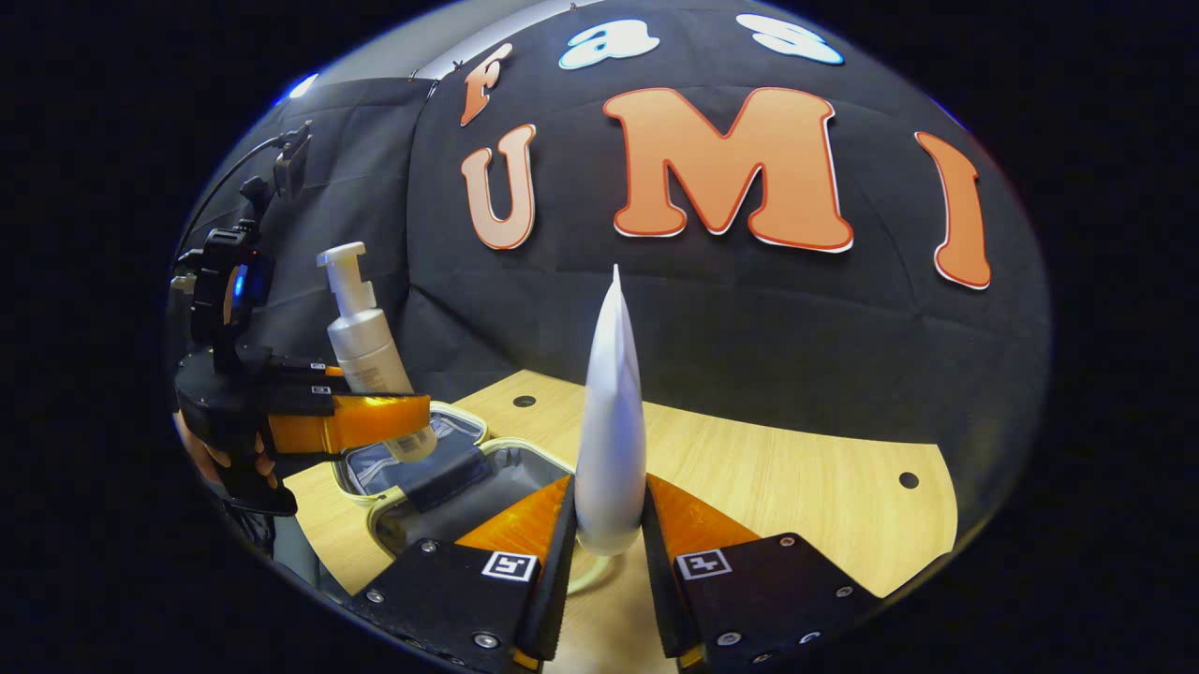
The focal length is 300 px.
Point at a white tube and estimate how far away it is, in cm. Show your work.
Location: (610, 471)
Edge pixels: (584, 410), (642, 410)
Size in the image = 642 - 584 = 58 px
True size: about 2.0 cm
Depth = focal length * true size / size in the image = 300 * 2.0 / 58 = 10.3 cm
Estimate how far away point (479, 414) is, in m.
0.623
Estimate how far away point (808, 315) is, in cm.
39.1
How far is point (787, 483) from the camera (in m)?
0.378
